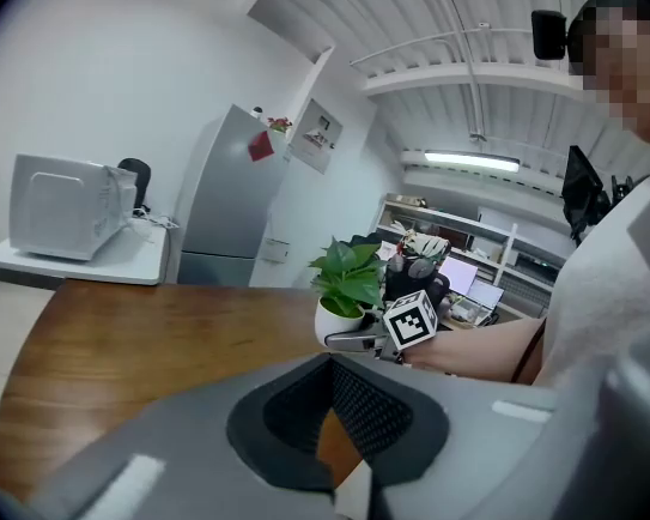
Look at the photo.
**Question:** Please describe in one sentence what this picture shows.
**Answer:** The picture shows an indoor room viewed from a gripper-mounted camera, in which a person beside a brown wooden table has an arm extended toward a green plant in a white pot, near a cube bearing a black-and-white marker, with a grey refrigerator and cluttered shelves in the background.

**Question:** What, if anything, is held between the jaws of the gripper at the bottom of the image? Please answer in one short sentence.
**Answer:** The gripper at the bottom of the image does not appear to be holding anything.

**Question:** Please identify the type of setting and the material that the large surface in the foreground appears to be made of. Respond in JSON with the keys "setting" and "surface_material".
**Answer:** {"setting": "indoor room", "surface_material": "wood"}

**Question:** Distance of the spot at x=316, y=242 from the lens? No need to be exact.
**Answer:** 2.0 meters.

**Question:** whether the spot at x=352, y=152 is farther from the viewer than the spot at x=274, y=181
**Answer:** Yes.

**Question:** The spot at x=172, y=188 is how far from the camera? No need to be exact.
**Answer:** 1.0 meters.

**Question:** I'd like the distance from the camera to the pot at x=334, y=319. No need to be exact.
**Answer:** 0.3 meters.

